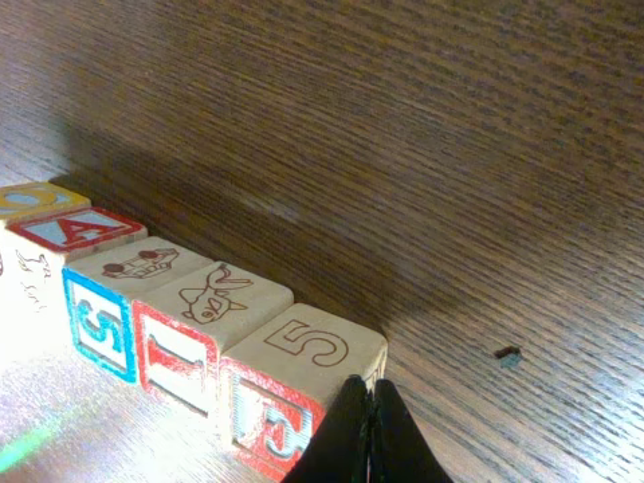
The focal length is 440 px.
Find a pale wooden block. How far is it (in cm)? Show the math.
Pixel: (199, 314)
Opposite edges: (149, 390), (238, 268)
Size in the image = √((238 - 149)² + (390 - 268)²) = 151 px
Actual size ≈ 4.0 cm
Distance from the camera = focal length × actual size / size in the image = 440 × 4.0 / 151 = 11.7 cm
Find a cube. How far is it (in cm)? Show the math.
Pixel: (118, 274)
Opposite edges: (82, 353), (155, 237)
Size in the image = √((155 - 82)² + (353 - 237)²) = 137 px
Actual size ≈ 4.0 cm
Distance from the camera = focal length × actual size / size in the image = 440 × 4.0 / 137 = 12.8 cm
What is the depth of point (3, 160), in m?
0.180
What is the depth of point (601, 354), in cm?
9.0
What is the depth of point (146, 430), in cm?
18.9
